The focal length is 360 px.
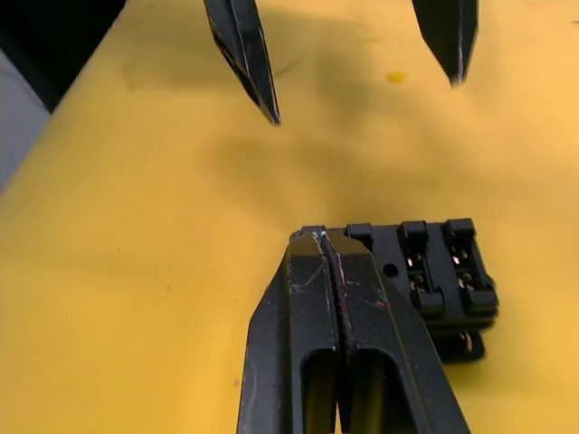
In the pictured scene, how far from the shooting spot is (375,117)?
185 millimetres

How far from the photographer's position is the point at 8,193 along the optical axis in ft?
0.546

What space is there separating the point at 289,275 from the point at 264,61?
0.086 metres

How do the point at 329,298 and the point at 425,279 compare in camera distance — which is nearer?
the point at 329,298

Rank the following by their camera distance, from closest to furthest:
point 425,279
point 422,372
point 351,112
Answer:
point 422,372 → point 425,279 → point 351,112

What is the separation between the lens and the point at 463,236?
0.120 metres

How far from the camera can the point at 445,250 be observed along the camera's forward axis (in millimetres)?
120

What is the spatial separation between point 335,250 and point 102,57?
21.8 cm

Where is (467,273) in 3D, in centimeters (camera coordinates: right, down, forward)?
(5.9, 1.9, 11.7)

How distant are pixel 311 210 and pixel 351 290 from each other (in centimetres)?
8.9

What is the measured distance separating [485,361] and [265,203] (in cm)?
10.3

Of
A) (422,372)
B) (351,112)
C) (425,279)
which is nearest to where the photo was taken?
(422,372)

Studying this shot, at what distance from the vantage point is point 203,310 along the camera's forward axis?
132 millimetres

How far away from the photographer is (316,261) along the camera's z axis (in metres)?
0.074

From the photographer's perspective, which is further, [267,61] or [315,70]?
[315,70]

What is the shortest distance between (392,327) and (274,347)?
0.021 meters

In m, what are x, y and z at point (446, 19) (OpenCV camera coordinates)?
(0.060, -0.075, 0.134)

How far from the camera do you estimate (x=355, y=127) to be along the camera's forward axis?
0.182 metres

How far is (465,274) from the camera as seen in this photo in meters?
0.117

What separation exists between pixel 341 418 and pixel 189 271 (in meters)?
0.090

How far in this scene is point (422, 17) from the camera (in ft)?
0.483

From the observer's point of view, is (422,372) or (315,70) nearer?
(422,372)

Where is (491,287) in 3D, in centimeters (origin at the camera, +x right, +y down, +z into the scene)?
(6.4, 2.3, 11.1)
